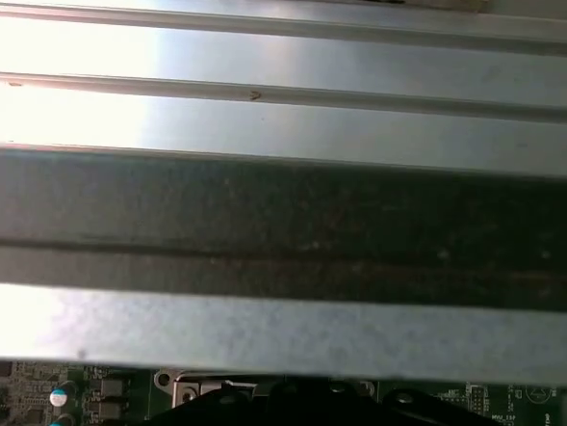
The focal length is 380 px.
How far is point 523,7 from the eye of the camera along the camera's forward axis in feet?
0.73

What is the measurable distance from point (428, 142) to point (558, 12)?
10.9 cm

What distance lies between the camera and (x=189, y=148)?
21.5 cm

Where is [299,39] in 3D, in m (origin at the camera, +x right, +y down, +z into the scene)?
(0.009, -0.098, 0.217)

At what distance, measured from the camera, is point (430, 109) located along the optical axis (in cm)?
21.8

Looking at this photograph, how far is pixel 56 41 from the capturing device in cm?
21.3

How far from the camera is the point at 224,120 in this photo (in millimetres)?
216

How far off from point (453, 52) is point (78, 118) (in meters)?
0.22

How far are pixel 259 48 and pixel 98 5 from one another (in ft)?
0.31

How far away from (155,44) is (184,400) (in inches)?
7.37

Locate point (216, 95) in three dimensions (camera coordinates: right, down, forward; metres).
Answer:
(-0.038, -0.066, 0.217)

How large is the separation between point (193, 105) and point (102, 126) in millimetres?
52

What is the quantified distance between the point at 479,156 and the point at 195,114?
163 millimetres

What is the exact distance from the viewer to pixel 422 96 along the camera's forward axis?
216mm

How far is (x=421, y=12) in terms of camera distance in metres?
0.22

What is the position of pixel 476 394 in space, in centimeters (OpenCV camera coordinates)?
(9.2, 8.7, 18.0)

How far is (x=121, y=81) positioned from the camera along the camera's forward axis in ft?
0.70

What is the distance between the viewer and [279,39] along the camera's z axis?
0.711 feet
